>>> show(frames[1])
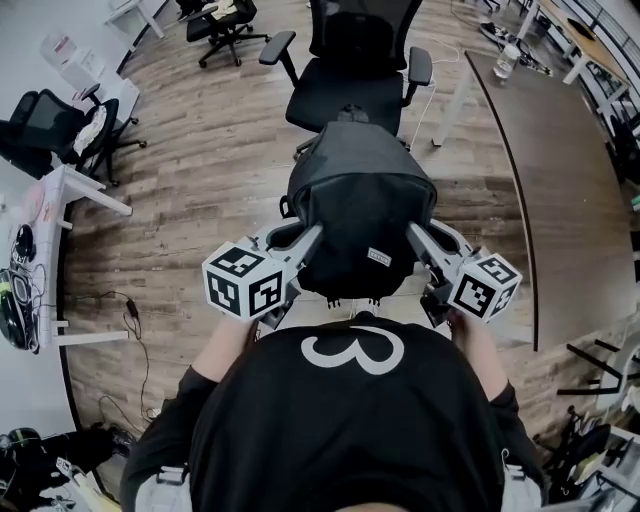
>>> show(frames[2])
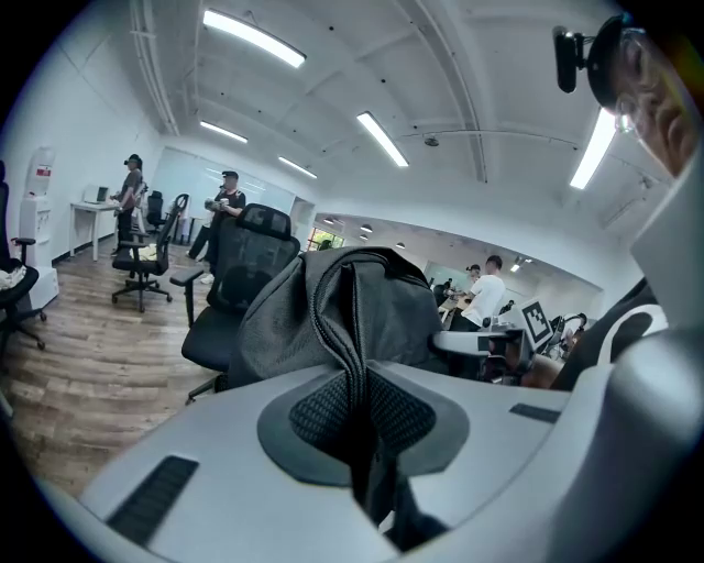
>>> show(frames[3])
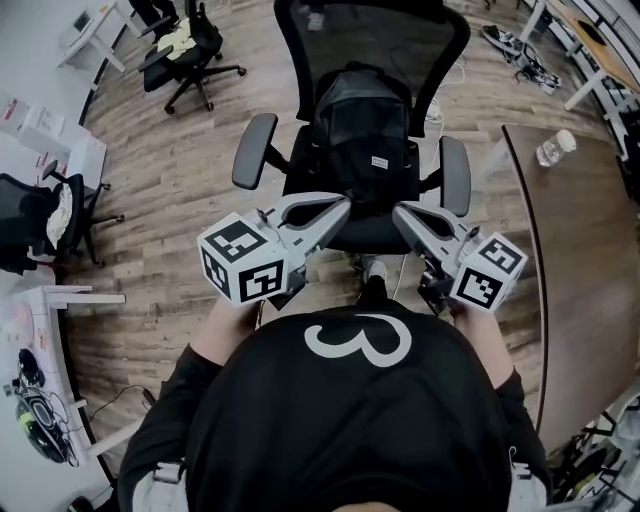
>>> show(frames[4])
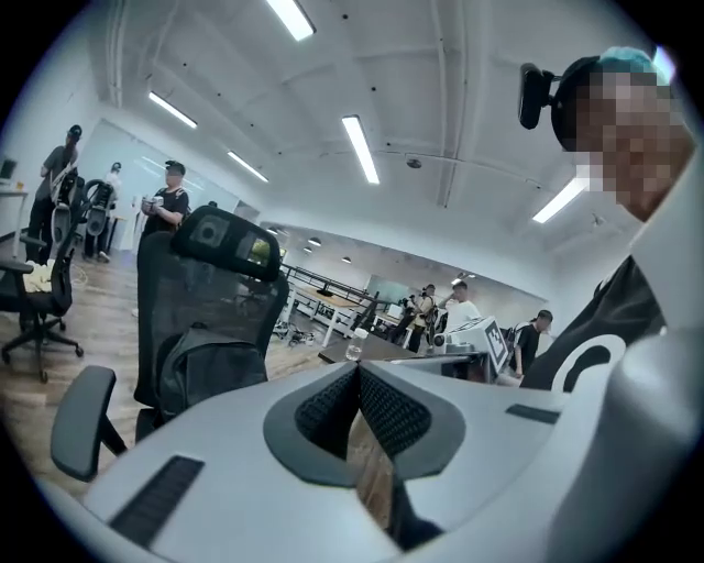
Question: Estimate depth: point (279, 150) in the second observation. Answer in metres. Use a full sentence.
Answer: Seen from the camera, point (279, 150) in the second observation lies at a depth of 4.11 m.

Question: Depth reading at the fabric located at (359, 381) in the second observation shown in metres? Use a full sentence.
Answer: The range from the camera to the fabric located at (359, 381) in the second observation shown is 0.09 m.

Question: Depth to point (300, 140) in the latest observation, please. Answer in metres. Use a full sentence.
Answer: Point (300, 140) in the latest observation lies at roughly 3.04 m from the camera.

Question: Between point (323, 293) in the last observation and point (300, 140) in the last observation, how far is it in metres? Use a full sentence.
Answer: Between point (300, 140) in the last observation and point (323, 293) in the last observation, the distance is 3.52 m.

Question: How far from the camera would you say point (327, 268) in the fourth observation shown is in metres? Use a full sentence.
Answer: Judging by eye, point (327, 268) in the fourth observation shown is 6.19 m from the camera.

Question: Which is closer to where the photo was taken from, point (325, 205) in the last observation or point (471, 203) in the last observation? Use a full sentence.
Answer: Depth-wise, of point (325, 205) in the last observation and point (471, 203) in the last observation, the nearer is point (471, 203) in the last observation.

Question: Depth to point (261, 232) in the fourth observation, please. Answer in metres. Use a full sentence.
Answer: Point (261, 232) in the fourth observation appears at a camera distance of 0.54 m.

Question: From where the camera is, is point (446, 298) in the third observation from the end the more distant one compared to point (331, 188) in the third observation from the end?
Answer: no

